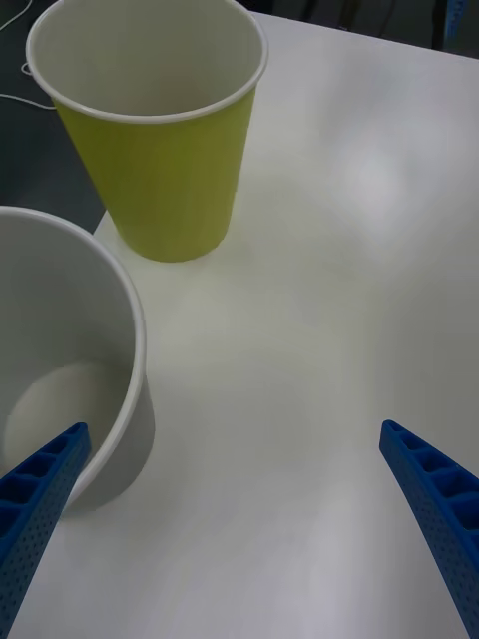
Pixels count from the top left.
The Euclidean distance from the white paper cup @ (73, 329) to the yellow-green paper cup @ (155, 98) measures 11.8 inches.
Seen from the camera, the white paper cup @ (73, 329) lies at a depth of 15.1 inches.
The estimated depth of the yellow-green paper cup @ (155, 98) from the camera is 18.7 inches.
